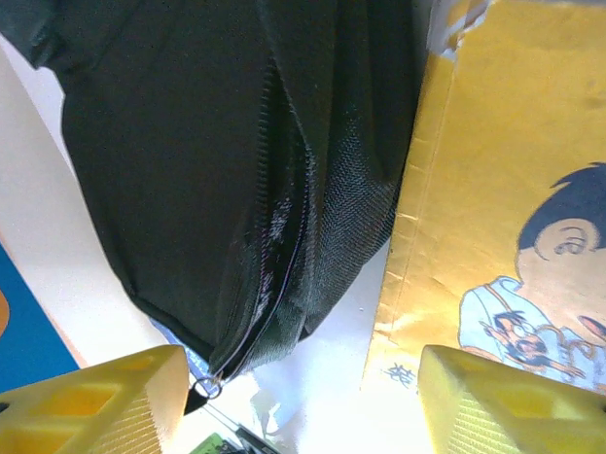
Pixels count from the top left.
[request] The point at (308, 87) is it farther from camera than the point at (16, 97)?
[reply] No.
[request] does the point at (338, 398) exceed 10 cm in distance from the camera
[reply] Yes.
[request] Order the point at (567, 51) and the point at (359, 149) by distance to the camera: which is closest?
[reply] The point at (567, 51).
